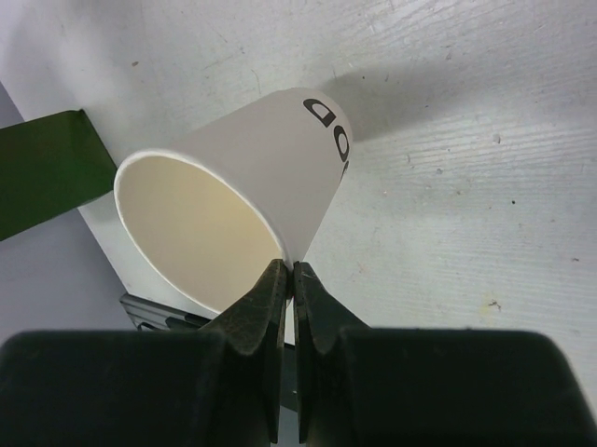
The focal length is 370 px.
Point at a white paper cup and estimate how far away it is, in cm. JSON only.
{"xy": [271, 150], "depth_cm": 14.2}
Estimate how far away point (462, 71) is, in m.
0.19
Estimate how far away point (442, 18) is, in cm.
18.4
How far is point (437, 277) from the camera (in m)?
0.27
